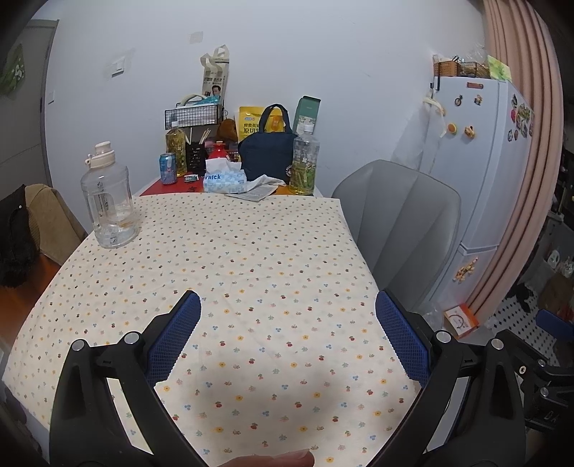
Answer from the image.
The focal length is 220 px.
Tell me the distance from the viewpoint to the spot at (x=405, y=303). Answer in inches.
about 22 inches
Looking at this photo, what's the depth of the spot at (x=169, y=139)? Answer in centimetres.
about 75 centimetres
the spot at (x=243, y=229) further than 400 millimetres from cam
yes
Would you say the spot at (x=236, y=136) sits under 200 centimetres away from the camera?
yes
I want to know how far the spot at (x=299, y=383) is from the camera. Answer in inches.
about 9 inches
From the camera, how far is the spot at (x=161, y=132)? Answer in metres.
about 0.93 metres
